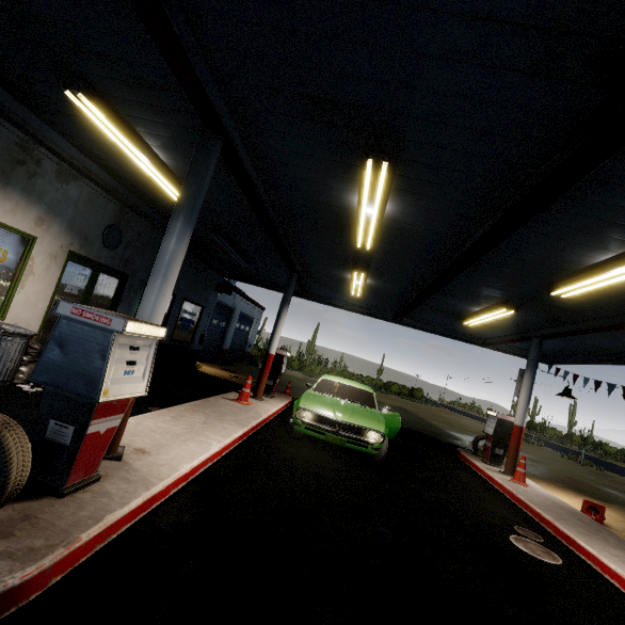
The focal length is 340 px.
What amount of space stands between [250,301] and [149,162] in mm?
16195

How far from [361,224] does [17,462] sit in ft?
15.9

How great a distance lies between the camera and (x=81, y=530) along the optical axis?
98.3 inches

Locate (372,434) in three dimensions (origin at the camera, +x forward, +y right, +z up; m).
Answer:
(6.69, 1.20, -2.41)

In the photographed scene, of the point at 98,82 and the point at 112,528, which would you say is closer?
the point at 112,528

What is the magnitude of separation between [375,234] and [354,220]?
564mm

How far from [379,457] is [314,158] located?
19.0ft

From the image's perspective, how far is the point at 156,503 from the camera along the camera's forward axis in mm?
3433

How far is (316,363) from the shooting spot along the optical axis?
70.6 m

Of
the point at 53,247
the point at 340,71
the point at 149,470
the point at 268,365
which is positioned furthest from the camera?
the point at 268,365

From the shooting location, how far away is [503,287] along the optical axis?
7019 mm

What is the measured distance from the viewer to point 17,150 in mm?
5610

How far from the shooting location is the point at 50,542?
2304 mm

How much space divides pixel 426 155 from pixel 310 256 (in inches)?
210

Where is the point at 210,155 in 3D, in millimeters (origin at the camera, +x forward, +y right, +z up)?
(4160, -1224, 1897)

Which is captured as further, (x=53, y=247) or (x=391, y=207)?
(x=53, y=247)

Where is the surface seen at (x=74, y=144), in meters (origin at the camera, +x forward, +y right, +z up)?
(6.24, -4.27, 3.01)

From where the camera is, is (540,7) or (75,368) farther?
(75,368)

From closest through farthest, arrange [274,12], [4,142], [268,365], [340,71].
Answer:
[274,12]
[340,71]
[4,142]
[268,365]

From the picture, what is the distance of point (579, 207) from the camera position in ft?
12.5

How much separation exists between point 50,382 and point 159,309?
1328 mm

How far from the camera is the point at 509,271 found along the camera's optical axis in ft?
20.1

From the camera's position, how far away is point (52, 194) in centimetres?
637
